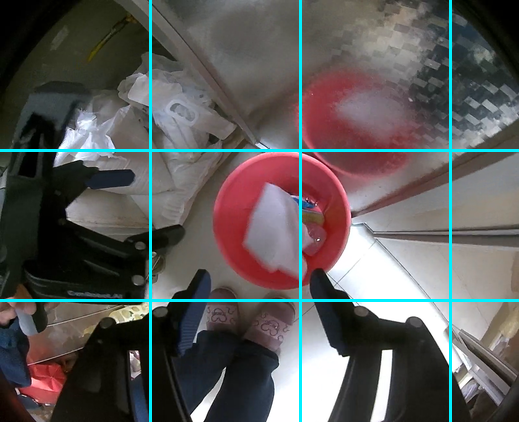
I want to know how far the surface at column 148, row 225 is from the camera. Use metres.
0.403m

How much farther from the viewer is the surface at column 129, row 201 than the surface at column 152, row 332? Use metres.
0.294m

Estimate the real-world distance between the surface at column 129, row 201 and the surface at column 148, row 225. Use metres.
0.080m

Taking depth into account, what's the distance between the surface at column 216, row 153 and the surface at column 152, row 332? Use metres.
0.401m

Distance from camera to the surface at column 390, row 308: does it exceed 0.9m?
no

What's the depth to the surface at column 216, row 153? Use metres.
0.405m

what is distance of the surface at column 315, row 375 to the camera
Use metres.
0.437m

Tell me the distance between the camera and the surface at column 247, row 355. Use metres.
0.400m

